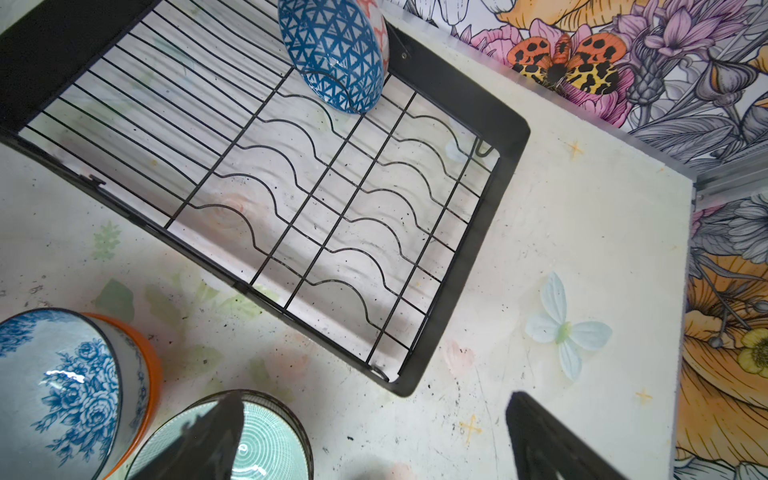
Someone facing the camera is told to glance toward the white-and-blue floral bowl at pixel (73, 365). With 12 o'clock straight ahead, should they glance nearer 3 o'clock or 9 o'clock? 3 o'clock
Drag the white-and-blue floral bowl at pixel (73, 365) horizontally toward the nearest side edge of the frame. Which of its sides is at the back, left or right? Right
